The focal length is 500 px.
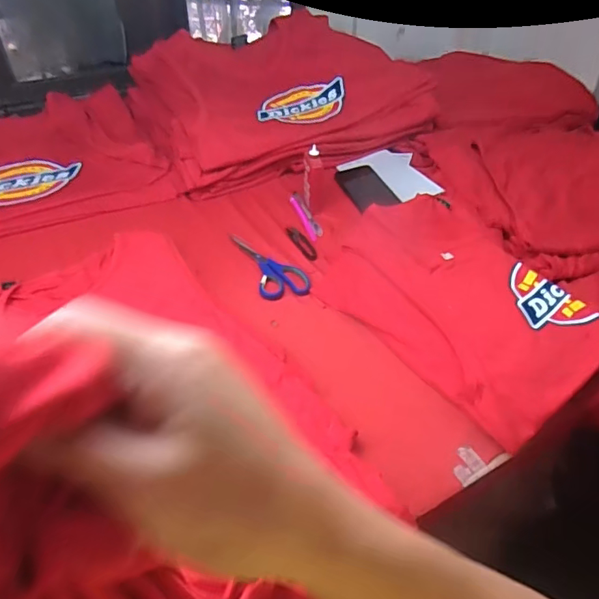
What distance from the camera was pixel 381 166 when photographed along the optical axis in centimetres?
102.7

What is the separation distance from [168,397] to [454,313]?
57.1 cm

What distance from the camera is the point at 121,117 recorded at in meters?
1.07

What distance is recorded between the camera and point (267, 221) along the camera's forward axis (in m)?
0.89

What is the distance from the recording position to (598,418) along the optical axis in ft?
2.15

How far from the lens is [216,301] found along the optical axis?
28.49 inches

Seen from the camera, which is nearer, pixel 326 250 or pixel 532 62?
pixel 326 250

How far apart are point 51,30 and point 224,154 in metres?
0.95

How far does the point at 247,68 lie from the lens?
1075mm

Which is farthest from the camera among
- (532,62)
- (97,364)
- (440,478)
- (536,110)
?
(532,62)

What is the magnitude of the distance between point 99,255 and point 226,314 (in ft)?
0.77

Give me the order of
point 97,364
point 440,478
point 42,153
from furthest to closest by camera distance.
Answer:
point 42,153 → point 440,478 → point 97,364

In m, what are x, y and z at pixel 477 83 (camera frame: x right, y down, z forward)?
(0.457, -0.553, 1.270)

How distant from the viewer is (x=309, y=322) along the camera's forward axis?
0.71m

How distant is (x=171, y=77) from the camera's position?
1013 millimetres

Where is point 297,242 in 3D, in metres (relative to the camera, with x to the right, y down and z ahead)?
(-0.004, -0.097, 0.850)

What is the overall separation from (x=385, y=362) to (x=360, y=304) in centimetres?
10.3

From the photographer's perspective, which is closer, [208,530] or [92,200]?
[208,530]

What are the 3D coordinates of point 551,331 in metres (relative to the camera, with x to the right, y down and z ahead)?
(0.334, 0.042, 0.653)

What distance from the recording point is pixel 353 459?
518mm

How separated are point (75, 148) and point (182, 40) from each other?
12.71 inches

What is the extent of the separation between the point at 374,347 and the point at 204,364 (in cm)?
53.5

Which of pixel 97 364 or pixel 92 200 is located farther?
pixel 92 200
